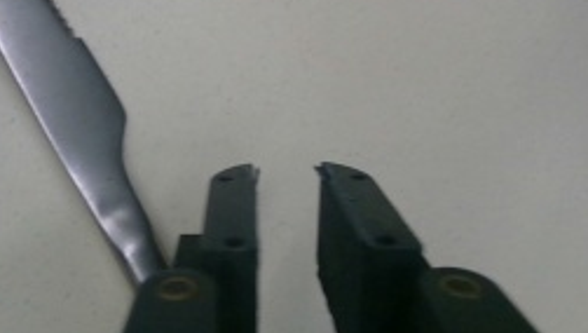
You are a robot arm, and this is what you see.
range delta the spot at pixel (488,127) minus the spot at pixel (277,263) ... 3.4 cm
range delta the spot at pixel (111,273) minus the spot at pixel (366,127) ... -3.5 cm
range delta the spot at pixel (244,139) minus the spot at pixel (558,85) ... -4.5 cm
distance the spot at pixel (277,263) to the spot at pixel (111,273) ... 4.4 cm
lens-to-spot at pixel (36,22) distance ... 12.9 cm
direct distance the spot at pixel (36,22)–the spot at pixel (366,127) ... 9.9 cm
